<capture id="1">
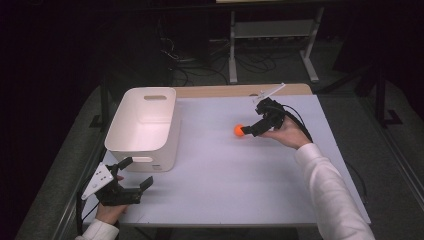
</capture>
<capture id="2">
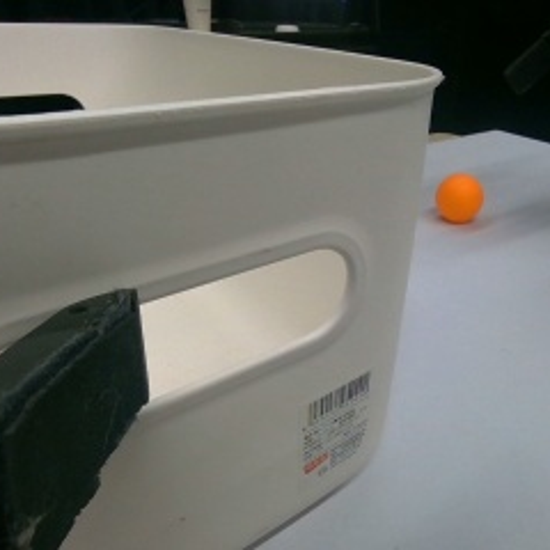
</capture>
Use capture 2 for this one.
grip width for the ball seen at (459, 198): 4.0 cm
